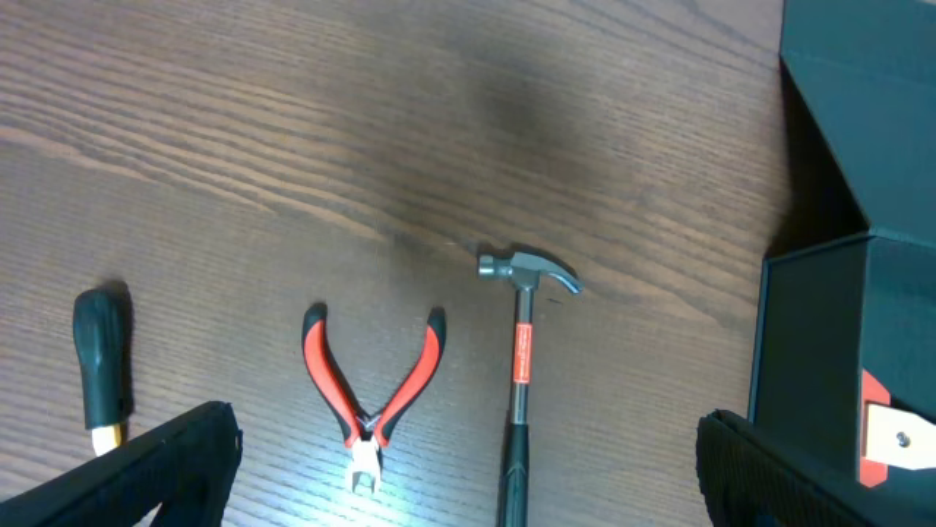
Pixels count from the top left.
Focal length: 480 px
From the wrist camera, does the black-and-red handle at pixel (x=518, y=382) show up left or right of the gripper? right
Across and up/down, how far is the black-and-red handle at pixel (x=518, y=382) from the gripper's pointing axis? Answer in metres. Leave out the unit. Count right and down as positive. [0.028, 0.116]
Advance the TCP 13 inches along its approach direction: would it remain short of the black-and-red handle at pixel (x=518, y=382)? No.
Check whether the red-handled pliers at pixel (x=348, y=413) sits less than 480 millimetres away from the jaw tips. Yes.
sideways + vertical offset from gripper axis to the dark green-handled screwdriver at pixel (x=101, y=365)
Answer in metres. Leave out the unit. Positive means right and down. [-0.204, 0.092]
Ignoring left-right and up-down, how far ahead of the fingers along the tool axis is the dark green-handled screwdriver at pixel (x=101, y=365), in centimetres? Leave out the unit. 13.7
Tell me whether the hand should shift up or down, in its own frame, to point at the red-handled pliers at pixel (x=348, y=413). down
